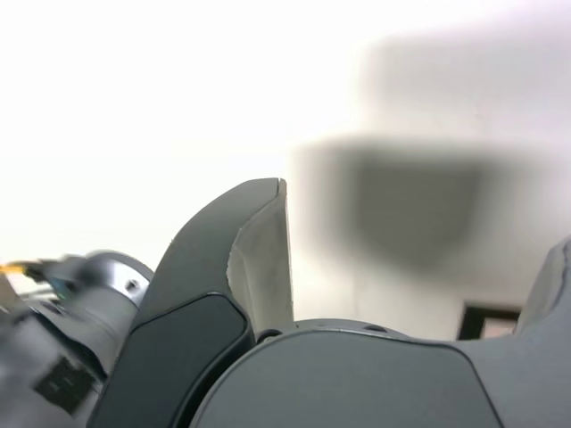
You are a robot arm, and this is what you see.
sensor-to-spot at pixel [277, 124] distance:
22.3 cm
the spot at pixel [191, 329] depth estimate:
6.7 cm
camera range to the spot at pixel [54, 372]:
25.4 cm
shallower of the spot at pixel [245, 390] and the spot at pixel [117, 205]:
The spot at pixel [245, 390]
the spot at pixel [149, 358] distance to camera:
6.3 cm
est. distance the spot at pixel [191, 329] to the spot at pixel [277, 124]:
17.6 cm
